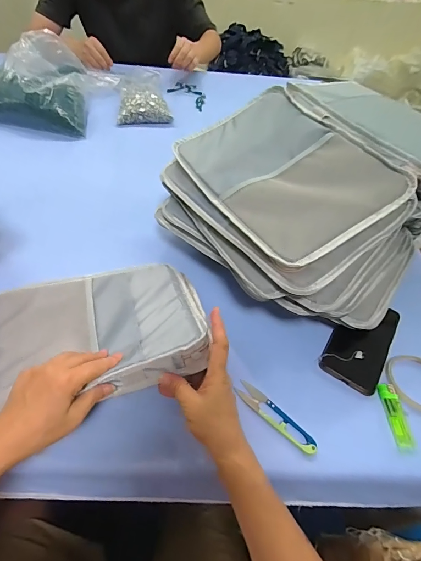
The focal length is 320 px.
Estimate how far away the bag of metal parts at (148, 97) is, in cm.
93.3
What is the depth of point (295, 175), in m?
0.460
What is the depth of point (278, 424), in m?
0.422
